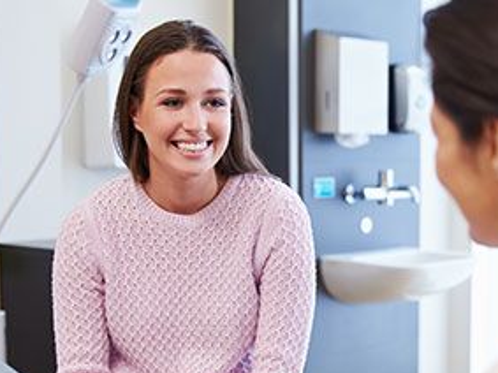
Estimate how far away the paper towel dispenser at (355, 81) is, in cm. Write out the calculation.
Endpoints: (351, 36), (350, 147)
Actual size ~ 31.9 cm
Size in the image = sqrt((351 - 350)**2 + (147 - 36)**2) = 111 px
Focal length ~ 920 px
Depth = focal length * actual size / size in the image = 920 * 31.9 / 111 = 264.4 cm
